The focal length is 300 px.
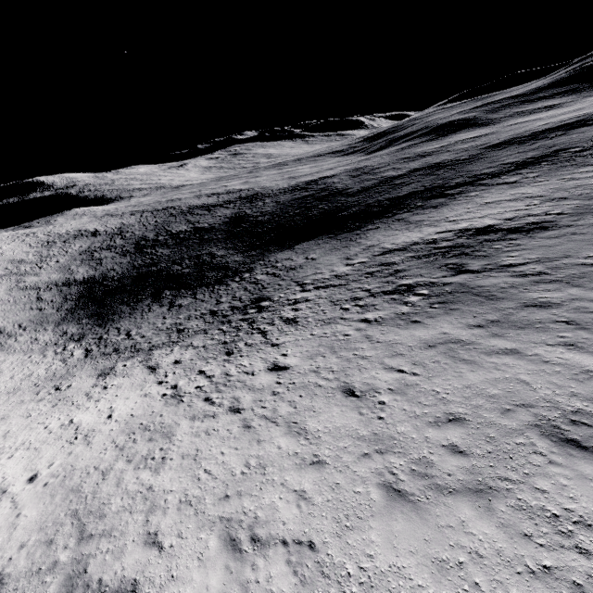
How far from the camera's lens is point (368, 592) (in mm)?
5449

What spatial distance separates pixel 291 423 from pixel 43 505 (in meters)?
9.21

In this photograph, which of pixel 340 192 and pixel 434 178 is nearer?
pixel 434 178

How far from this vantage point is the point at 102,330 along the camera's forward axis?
126ft

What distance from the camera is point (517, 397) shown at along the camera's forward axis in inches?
337

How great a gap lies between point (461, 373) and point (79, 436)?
1790cm

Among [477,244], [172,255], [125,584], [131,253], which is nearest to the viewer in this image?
[125,584]

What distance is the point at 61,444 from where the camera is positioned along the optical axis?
1474 centimetres

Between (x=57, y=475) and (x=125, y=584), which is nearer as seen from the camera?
(x=125, y=584)

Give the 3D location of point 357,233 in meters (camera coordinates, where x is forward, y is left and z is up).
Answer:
(36.28, -7.43, 7.77)

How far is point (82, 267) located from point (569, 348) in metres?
71.5

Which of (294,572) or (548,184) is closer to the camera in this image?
(294,572)

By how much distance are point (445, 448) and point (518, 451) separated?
62.5 inches

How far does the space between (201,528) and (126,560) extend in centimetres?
193

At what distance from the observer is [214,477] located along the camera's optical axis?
9.34 m

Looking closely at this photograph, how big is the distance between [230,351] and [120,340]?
20057 millimetres

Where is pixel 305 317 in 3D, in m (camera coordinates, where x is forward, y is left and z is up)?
(20.41, -0.61, -1.43)

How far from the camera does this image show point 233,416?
40.4ft

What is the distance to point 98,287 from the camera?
168 ft

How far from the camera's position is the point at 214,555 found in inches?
274

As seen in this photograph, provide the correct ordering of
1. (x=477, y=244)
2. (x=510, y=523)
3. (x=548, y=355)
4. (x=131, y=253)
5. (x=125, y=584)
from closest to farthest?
(x=510, y=523), (x=125, y=584), (x=548, y=355), (x=477, y=244), (x=131, y=253)

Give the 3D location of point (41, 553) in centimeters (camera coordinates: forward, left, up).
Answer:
(843, 726, -731)

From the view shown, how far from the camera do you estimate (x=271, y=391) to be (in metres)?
13.2
